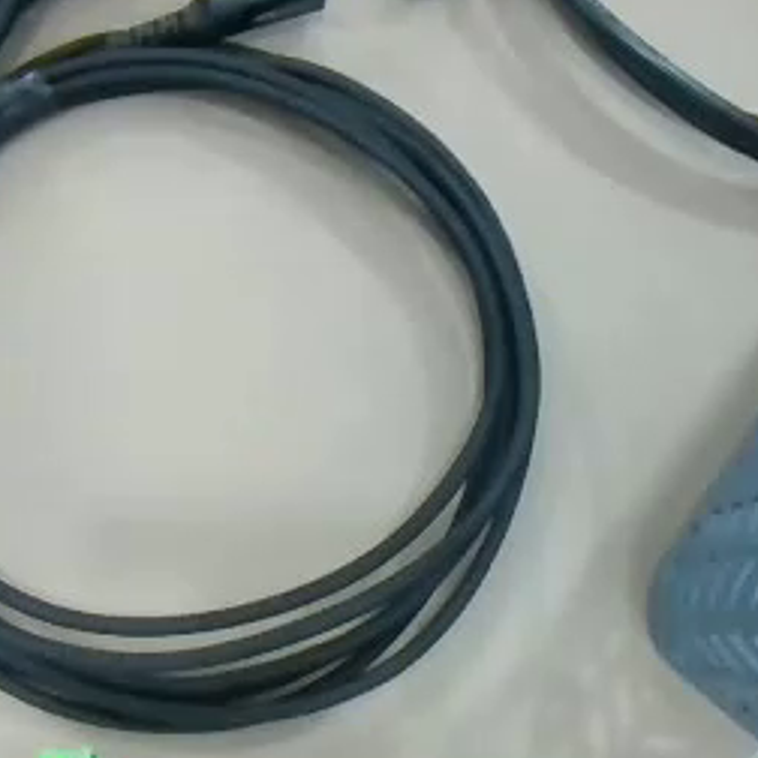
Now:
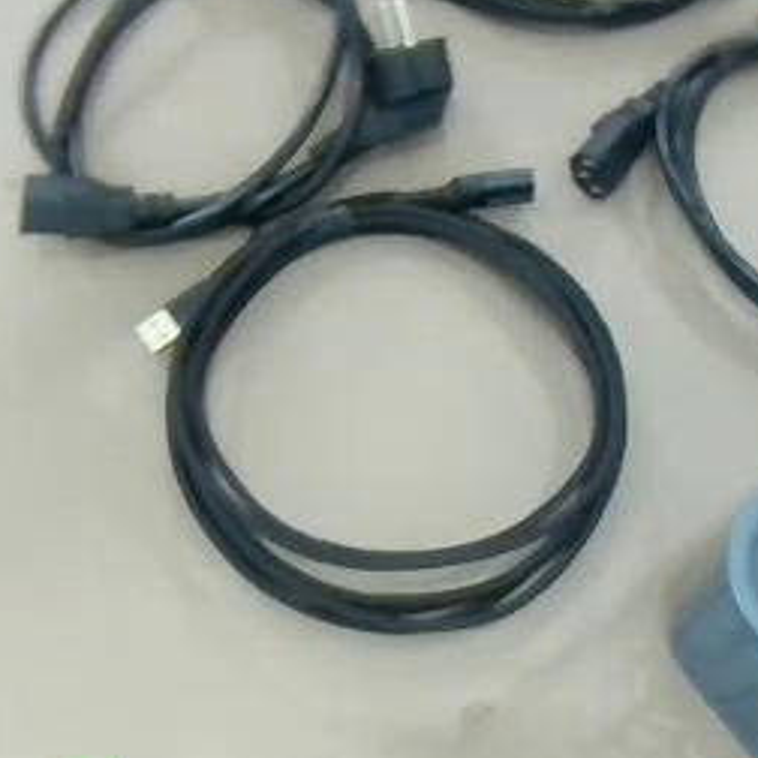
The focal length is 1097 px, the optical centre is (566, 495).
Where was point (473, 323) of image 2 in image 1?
[265, 211]
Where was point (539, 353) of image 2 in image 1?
[374, 239]
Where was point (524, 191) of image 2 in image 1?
out of view
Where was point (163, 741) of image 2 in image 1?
out of view
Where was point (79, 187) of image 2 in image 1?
out of view
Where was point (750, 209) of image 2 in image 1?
out of view
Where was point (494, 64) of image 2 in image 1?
out of view
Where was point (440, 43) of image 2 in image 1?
out of view
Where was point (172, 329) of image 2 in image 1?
out of view
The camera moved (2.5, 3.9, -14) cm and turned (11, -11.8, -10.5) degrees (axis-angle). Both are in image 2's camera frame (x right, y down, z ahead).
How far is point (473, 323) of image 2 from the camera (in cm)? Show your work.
Match in image 1: (265, 211)
Lens distortion: too large to triangulate
Depth by eye ≈ 40.8 cm
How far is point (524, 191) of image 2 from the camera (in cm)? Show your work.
Match in image 1: out of view, so can't triangulate
Depth by eye ≈ 40.8 cm
